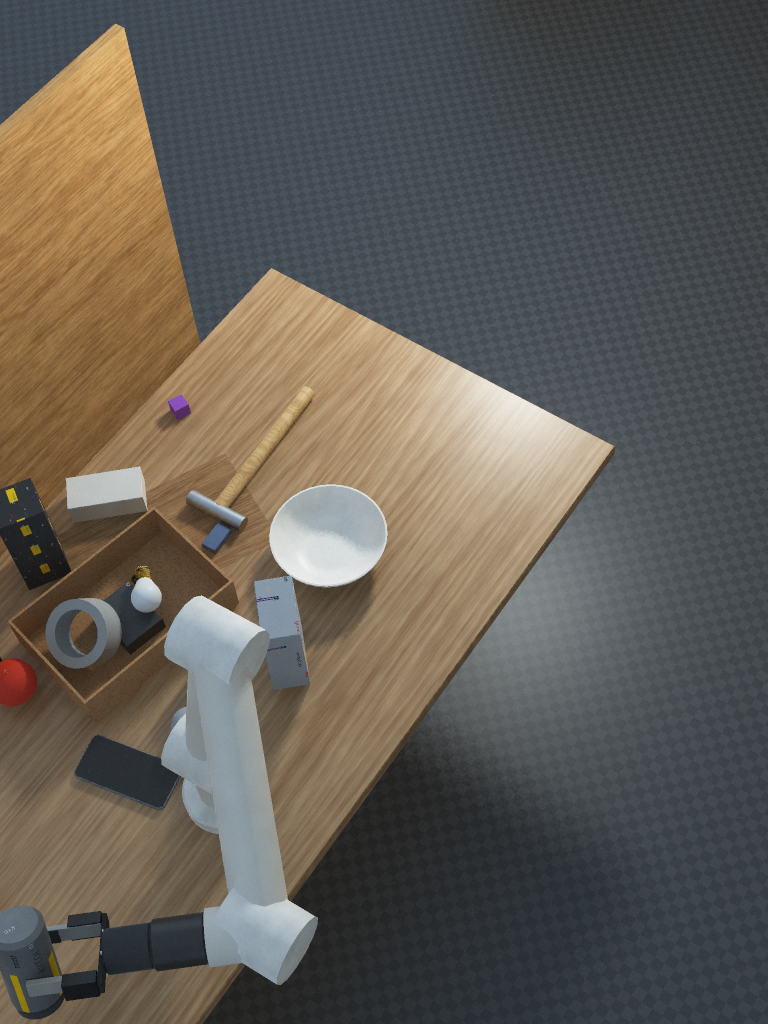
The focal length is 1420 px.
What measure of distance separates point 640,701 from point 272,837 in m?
1.28

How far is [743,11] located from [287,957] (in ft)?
10.33

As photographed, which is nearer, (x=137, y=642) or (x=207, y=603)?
(x=207, y=603)

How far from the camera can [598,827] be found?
9.016 feet

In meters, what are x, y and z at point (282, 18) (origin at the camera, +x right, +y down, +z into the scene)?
(-0.287, -1.394, 4.011)

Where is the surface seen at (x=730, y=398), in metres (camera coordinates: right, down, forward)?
(0.797, -0.261, 3.265)

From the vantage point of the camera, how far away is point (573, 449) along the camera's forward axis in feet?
8.07

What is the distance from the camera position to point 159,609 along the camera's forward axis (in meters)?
2.33

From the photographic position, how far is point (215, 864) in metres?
2.10

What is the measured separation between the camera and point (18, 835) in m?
2.14

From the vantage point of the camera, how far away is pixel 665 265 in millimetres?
3480

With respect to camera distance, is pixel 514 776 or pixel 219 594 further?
pixel 514 776

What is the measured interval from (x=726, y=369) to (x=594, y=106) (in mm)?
914

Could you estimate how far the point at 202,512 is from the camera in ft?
7.95

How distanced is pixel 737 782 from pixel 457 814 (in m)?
0.55

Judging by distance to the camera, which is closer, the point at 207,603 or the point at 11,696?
the point at 207,603

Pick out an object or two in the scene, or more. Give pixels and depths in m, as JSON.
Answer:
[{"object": "phone", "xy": [127, 772], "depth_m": 2.174}, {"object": "hammer", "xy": [249, 468], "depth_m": 2.438}]

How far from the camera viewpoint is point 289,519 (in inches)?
93.49
